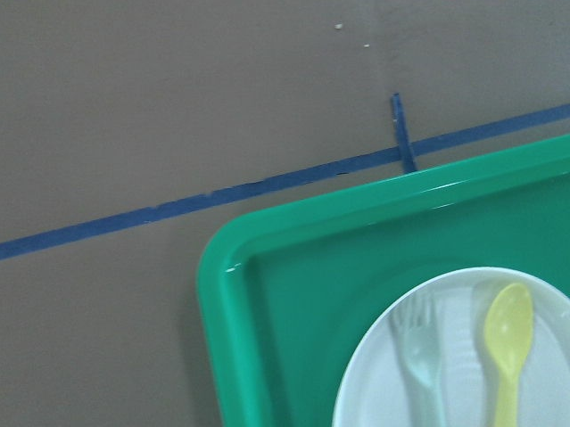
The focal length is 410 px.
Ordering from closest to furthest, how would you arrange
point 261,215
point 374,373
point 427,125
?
point 261,215, point 374,373, point 427,125

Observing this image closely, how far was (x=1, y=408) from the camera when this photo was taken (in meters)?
0.235

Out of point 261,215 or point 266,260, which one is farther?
point 266,260

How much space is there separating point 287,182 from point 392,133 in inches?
3.15

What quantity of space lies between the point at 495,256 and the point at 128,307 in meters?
0.242

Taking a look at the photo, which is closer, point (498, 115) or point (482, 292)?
point (482, 292)

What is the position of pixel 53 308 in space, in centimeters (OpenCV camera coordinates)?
(-13.6, 5.6, 24.3)

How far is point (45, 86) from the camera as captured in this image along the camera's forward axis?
0.252 meters

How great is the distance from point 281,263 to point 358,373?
0.266ft

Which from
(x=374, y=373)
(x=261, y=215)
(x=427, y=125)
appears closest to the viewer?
(x=261, y=215)

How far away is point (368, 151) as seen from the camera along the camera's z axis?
10.94 inches

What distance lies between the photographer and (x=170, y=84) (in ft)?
0.863

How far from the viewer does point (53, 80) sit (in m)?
0.253

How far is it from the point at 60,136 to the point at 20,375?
0.466 feet

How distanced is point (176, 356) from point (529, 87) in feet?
0.995

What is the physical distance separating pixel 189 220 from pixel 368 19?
182mm

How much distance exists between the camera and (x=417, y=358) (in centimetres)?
26.1

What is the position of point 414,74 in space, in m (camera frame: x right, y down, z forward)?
(0.089, -0.096, 0.286)

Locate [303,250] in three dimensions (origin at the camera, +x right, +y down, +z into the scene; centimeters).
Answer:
(1.2, 2.3, 26.4)

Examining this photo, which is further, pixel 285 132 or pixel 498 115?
pixel 498 115

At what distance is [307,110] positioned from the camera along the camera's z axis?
0.274 meters

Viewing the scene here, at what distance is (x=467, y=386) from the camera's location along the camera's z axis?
0.874ft

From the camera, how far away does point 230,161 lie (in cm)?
26.5
